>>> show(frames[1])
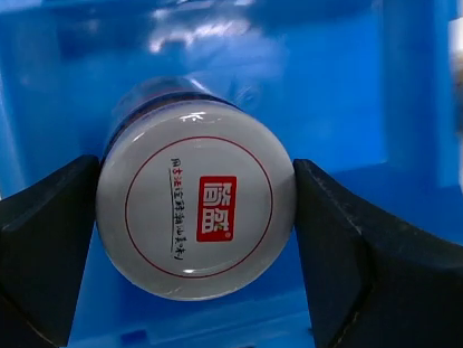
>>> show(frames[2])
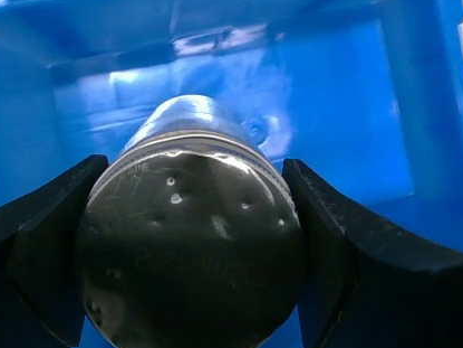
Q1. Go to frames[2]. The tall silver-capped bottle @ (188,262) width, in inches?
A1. 2.2

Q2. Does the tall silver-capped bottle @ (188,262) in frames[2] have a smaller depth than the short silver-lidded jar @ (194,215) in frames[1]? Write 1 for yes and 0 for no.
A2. 1

